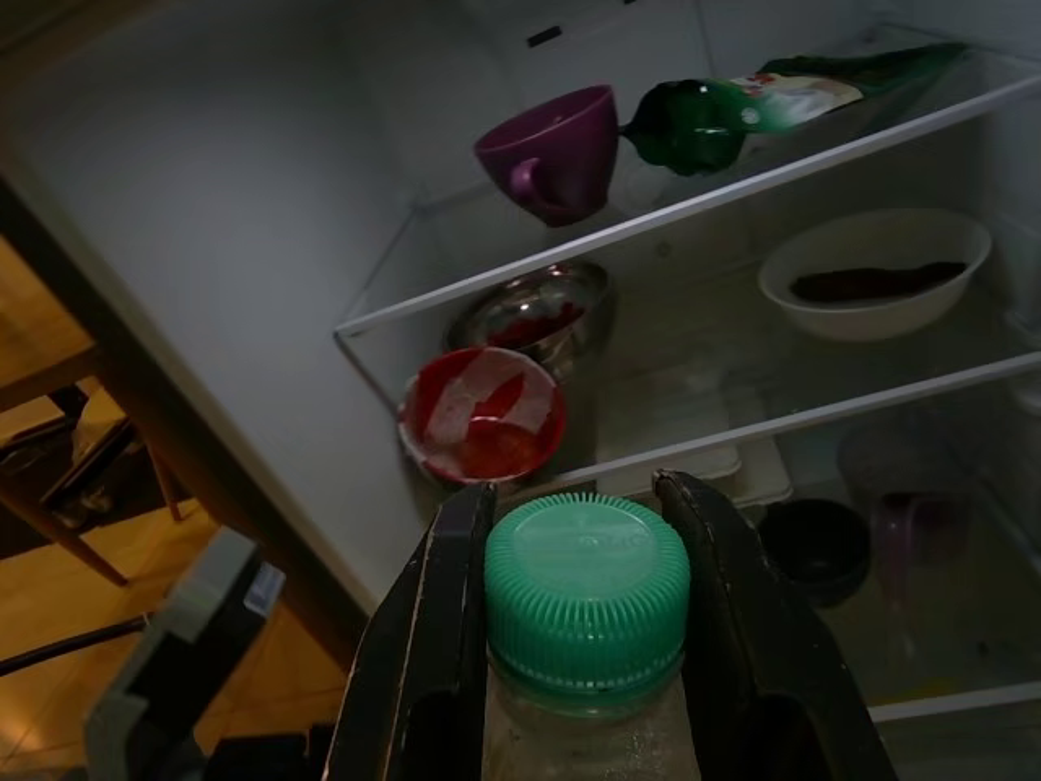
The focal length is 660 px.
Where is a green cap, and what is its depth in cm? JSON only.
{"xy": [588, 570], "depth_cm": 8.0}
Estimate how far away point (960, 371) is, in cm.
43.5
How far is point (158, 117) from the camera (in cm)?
34.0
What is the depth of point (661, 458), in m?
0.463
